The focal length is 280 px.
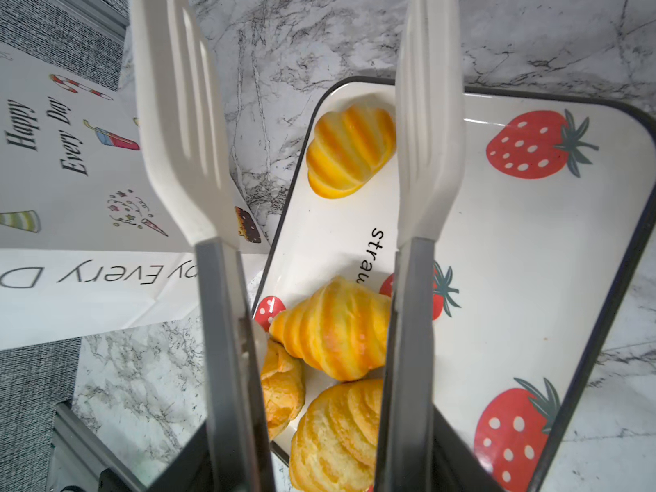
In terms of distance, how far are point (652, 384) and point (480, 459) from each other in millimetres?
116

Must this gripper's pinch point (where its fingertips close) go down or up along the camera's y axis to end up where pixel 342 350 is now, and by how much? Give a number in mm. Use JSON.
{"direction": "down", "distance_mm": 28}

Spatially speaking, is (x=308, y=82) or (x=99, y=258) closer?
(x=99, y=258)

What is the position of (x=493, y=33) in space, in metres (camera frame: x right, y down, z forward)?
(0.137, -0.164, 0.222)

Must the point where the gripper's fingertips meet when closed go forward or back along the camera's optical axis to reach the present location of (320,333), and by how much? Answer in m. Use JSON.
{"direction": "forward", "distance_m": 0.128}

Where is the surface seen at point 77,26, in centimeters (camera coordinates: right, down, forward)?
(-42.1, -34.5, 45.7)

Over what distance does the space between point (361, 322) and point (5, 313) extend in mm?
228

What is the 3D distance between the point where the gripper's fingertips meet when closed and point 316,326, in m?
0.134

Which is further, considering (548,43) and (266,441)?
(548,43)

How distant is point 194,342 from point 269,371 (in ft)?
0.576

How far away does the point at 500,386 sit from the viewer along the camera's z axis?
0.205 m

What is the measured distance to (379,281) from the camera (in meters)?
0.254

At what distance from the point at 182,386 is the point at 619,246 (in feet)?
1.560

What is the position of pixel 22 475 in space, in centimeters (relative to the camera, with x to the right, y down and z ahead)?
(-58.3, 41.0, 54.1)

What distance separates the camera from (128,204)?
21.0cm

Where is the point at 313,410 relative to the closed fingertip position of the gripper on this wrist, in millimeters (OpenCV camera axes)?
(-18, 76, 132)

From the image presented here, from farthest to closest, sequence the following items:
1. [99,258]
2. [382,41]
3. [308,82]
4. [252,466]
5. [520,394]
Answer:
[308,82] → [382,41] → [520,394] → [99,258] → [252,466]

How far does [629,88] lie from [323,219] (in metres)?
0.244

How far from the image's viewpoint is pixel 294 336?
0.815 ft

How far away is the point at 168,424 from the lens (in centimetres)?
39.3

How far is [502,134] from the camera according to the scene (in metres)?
0.211

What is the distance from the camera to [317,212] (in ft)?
0.949

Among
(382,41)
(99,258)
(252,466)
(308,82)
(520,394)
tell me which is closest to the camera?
(252,466)

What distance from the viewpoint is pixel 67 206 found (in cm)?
17.5

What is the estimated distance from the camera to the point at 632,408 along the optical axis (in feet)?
0.568

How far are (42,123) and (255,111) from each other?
8.07 inches

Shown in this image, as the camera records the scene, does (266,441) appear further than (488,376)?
No
